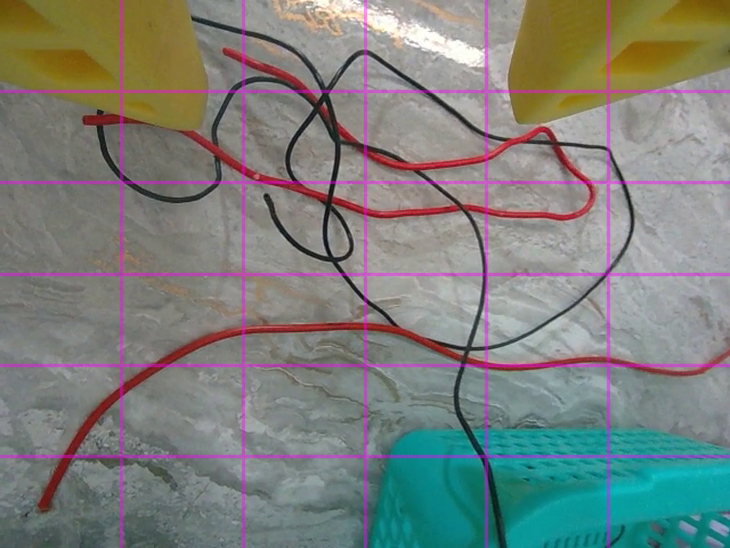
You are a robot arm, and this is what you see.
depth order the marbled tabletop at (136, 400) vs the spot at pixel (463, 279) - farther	The spot at pixel (463, 279)
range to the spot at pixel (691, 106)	0.253 m
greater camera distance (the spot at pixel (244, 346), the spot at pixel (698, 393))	The spot at pixel (698, 393)
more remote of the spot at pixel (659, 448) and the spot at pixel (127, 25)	The spot at pixel (659, 448)
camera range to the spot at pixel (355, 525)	0.220 m
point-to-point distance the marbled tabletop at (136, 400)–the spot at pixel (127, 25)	0.147 m
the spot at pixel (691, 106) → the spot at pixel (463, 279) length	0.174 m
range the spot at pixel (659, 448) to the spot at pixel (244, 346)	0.210 m
